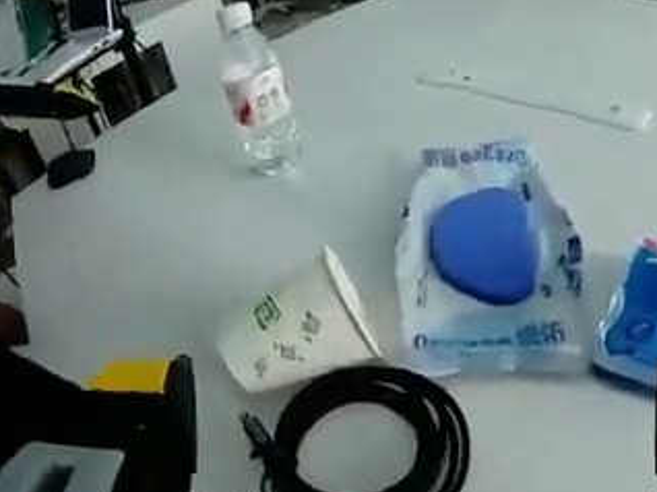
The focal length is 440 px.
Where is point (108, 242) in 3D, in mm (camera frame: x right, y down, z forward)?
(-254, 7, 459)

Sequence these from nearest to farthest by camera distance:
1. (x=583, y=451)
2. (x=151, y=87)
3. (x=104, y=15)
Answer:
(x=583, y=451), (x=104, y=15), (x=151, y=87)

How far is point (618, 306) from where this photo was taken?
0.214 m

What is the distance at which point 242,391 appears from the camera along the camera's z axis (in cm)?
28.8

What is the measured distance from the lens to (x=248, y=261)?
382 mm

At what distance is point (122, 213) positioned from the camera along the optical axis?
0.496 m

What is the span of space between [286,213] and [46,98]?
256 mm

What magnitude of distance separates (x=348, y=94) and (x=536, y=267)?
39.7 centimetres

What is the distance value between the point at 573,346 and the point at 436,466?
103 mm

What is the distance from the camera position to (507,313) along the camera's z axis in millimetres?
263

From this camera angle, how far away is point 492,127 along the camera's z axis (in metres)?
0.437

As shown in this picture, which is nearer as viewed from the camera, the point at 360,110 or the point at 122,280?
the point at 122,280

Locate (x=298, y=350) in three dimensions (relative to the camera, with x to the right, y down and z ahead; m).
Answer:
(-0.018, 0.059, 0.243)

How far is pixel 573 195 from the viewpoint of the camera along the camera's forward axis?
1.088 ft

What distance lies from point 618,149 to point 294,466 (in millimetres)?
395

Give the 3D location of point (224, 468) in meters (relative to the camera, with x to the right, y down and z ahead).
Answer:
(-0.071, 0.142, 0.249)

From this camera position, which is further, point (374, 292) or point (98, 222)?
point (98, 222)

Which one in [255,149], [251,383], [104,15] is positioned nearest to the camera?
[251,383]

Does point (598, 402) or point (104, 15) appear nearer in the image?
point (598, 402)

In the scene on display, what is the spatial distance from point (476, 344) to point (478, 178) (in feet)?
0.544

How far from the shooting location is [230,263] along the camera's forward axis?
1.265ft

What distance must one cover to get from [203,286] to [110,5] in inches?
26.23

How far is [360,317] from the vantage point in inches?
9.65
